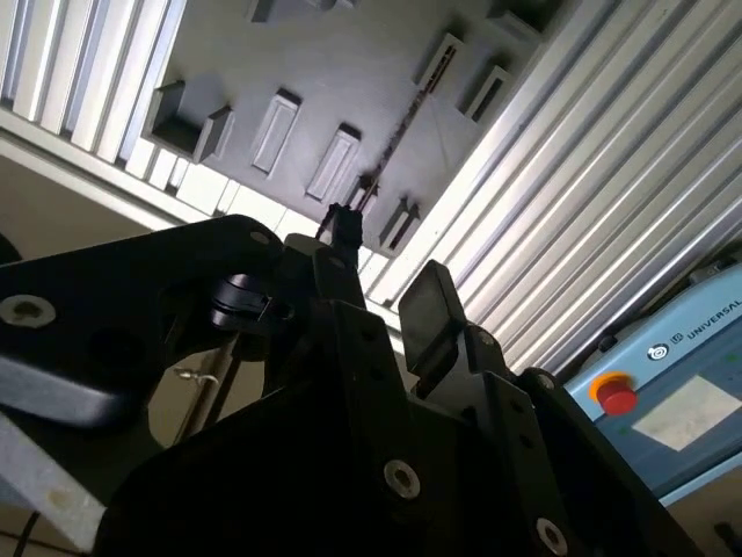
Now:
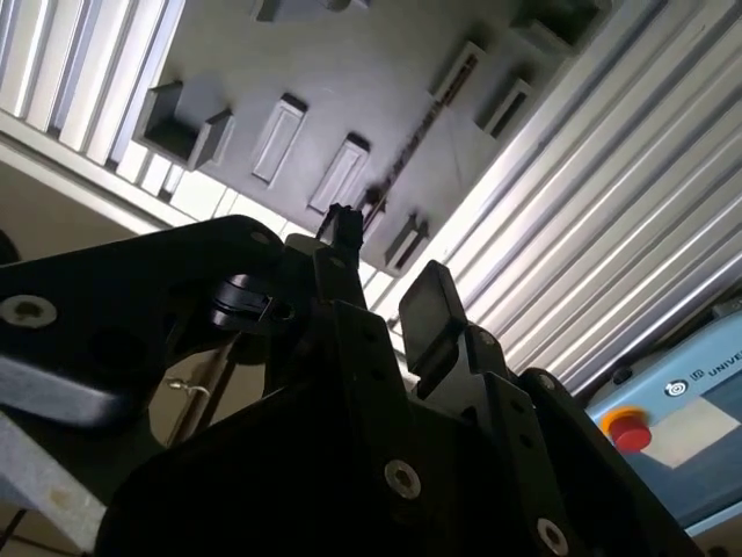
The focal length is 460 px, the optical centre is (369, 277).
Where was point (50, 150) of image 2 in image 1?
[61, 150]
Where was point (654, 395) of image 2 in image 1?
[638, 359]
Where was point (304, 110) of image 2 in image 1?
[298, 104]
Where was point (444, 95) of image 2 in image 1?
[427, 84]
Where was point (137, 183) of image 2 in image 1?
[145, 179]
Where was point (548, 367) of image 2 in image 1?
[540, 339]
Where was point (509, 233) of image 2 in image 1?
[495, 212]
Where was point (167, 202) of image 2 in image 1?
[173, 195]
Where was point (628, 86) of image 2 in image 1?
[599, 69]
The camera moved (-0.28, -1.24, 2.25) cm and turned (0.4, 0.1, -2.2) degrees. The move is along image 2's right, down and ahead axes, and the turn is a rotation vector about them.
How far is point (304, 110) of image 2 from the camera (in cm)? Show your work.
Match in image 1: (298, 104)
Lens distortion: small
Corrected for the turn = (298, 104) rotated by (-0.4, -0.1, 2.2) degrees = (304, 105)
Parallax in y = 105 - 110 = -5 px, too small to triangulate
Depth by eye ~ 28.6 cm
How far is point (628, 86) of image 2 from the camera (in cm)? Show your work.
Match in image 1: (599, 69)
Lens distortion: small
Corrected for the turn = (599, 69) rotated by (-0.4, -0.1, 2.2) degrees = (605, 82)
Parallax in x = 605 - 628 = -23 px
Pixels from centre = 605 - 369 = 236 px
Depth = (focal length * move right - pixels from centre * move ahead) / parallax = (460 * (-0.28) - 236 * 2.25) / (-23) = (-128.8 - 531) / (-23) = -659.8 / (-23) = 28.7 cm
